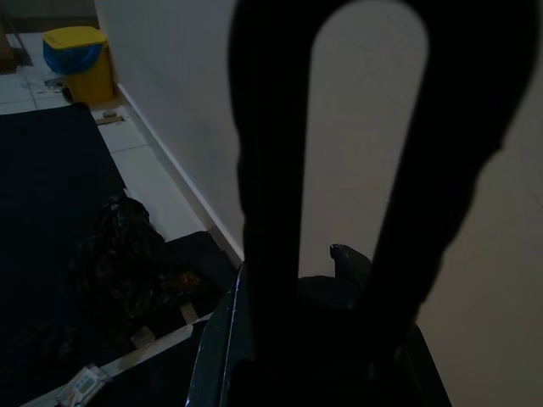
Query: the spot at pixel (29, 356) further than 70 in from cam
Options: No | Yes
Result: No
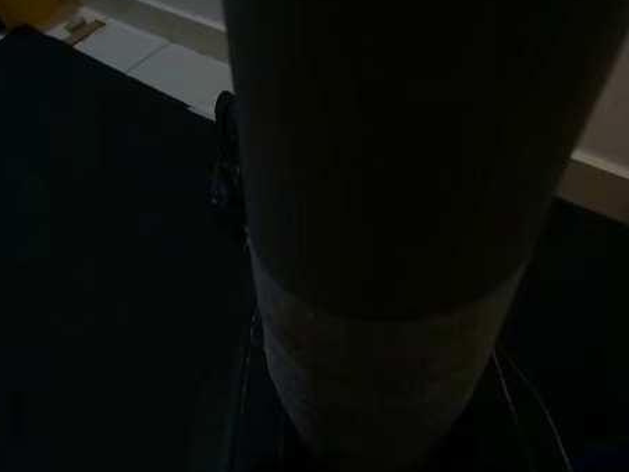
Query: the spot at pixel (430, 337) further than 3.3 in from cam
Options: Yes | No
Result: No
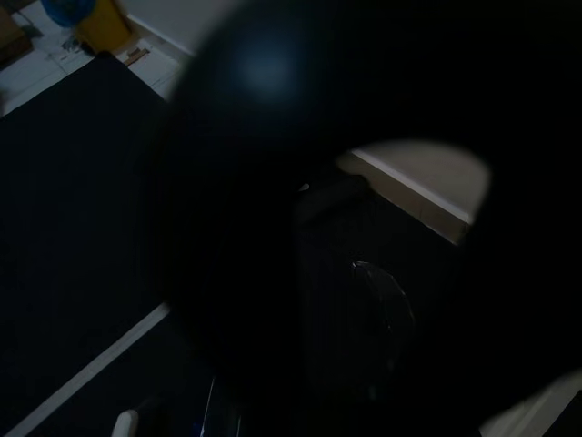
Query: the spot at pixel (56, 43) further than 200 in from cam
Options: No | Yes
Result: No
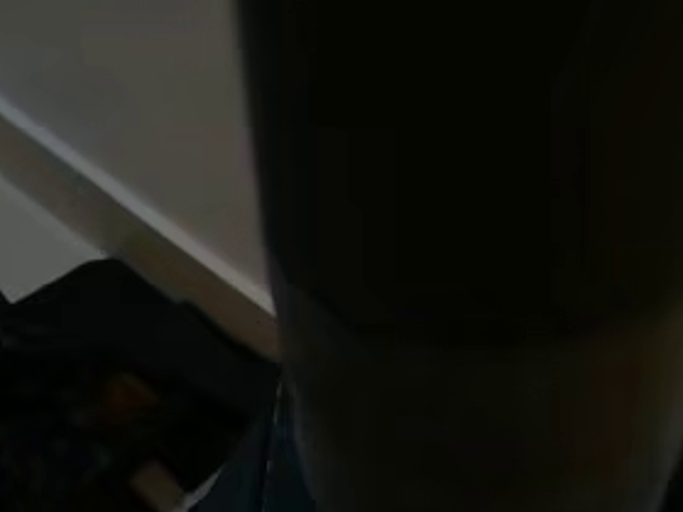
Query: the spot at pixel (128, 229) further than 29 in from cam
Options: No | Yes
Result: Yes
